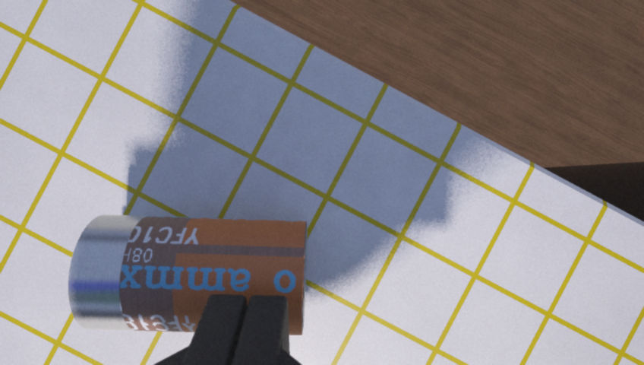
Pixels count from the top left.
> Depth ordering question: the spot at pixel (145, 274) in front of the spot at pixel (52, 61) relative to the camera? Write 1 for yes and 0 for no.
1
> Report the depth value at the battery at pixel (182, 269). Answer in centimeters.
approximately 11.0 cm
> Looking at this photo, what's the depth of the spot at pixel (64, 340), in centimeters?
approximately 14.2 cm
> Please estimate how far the battery at pixel (182, 269) lies from the spot at pixel (52, 61). Answer in centimeters.
approximately 8.9 cm
> How much is the distance from the spot at pixel (516, 150) to the spot at pixel (254, 97), in centimeters?
approximately 87.1 cm
